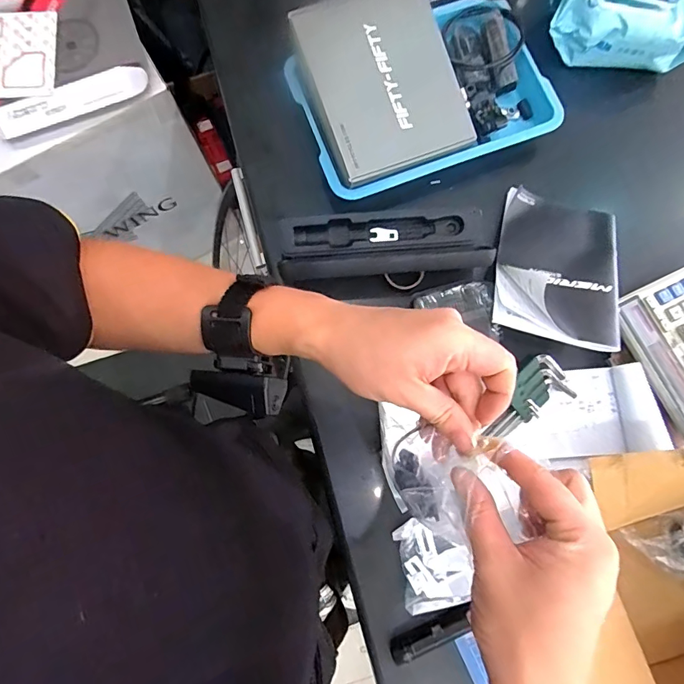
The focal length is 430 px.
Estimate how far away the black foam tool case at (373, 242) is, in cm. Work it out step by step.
Opposite edges: (281, 256), (494, 239)
Physical size ≈ 26.6 cm
Size in pixels = √((494 - 281)² + (256 - 239)²) = 214 px
Distance from the camera = focal length × physical size / size in pixels = 430 × 26.6 / 214 = 53.4 cm
